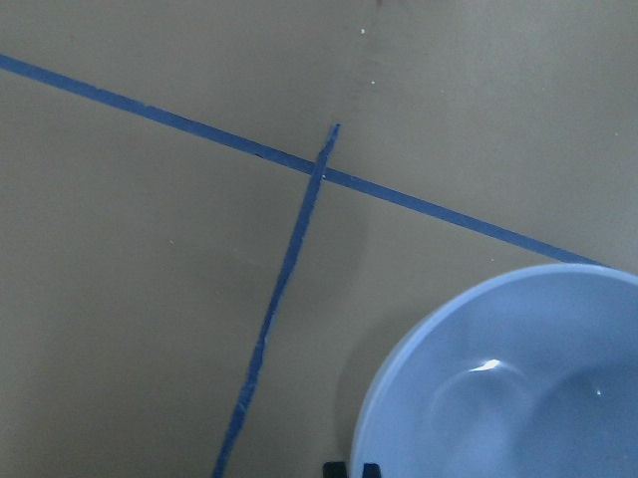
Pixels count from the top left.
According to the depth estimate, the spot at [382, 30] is 367 millimetres from the camera.
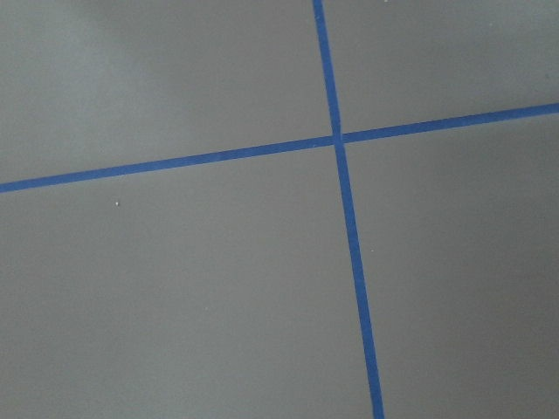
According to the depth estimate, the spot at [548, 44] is 388 millimetres from the camera.
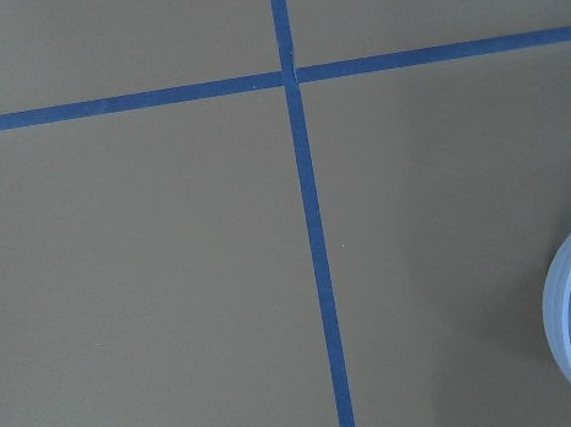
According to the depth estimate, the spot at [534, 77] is 380 millimetres from the camera.
